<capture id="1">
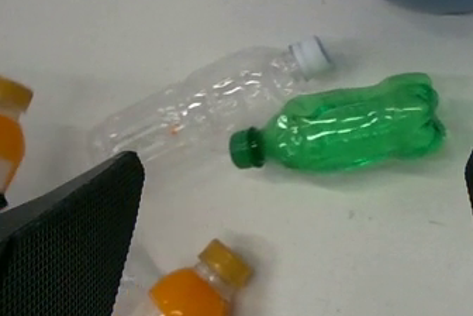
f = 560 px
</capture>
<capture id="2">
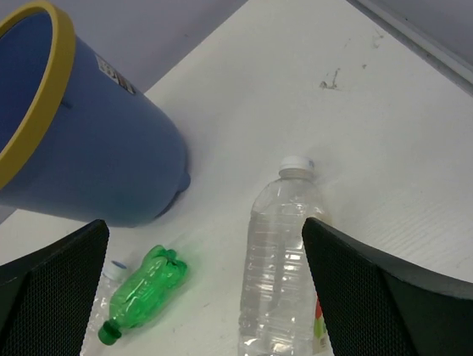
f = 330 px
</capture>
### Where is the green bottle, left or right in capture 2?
left

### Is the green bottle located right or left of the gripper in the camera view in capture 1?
right

